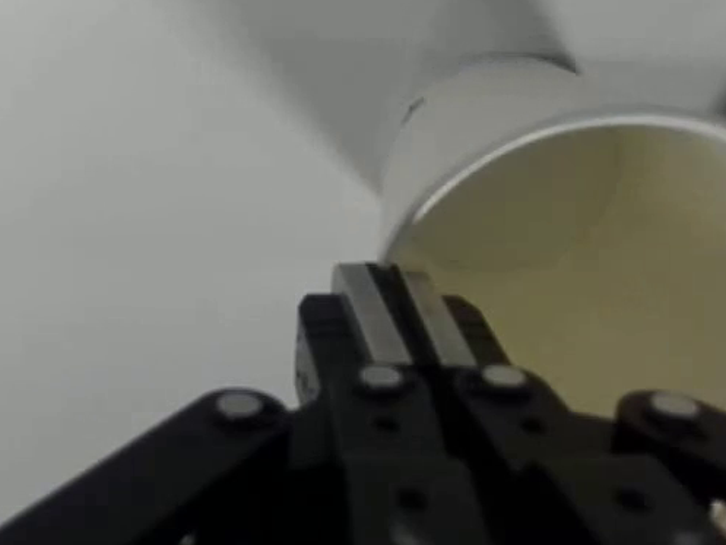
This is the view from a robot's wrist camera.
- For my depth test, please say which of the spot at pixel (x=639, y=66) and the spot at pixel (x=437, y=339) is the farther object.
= spot at pixel (x=639, y=66)
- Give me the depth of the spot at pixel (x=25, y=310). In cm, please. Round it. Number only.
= 25
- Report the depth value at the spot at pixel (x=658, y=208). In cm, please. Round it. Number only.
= 24
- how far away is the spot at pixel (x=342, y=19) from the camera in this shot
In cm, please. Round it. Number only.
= 23
